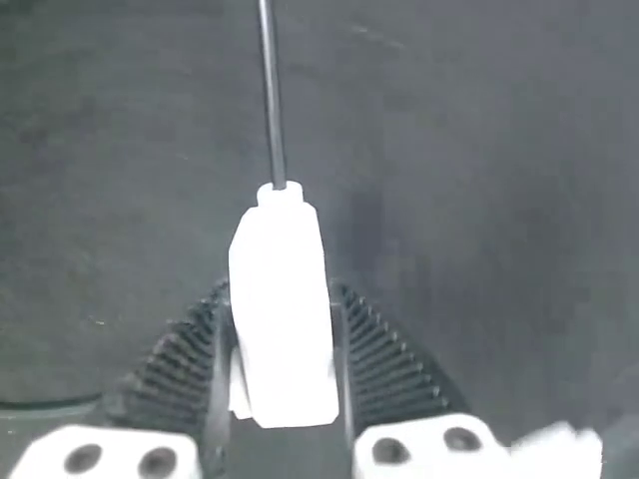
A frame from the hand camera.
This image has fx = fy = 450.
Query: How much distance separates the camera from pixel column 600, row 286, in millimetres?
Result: Depth: 188 millimetres.
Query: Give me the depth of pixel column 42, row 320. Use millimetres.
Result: 162 millimetres from the camera.
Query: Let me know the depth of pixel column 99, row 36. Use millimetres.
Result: Roughly 132 millimetres from the viewpoint.
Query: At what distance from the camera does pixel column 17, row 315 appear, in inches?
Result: Close to 6.3 inches.
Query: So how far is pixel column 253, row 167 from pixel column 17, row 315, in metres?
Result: About 0.099 metres apart.
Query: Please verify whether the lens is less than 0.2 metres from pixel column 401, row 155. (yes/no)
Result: yes
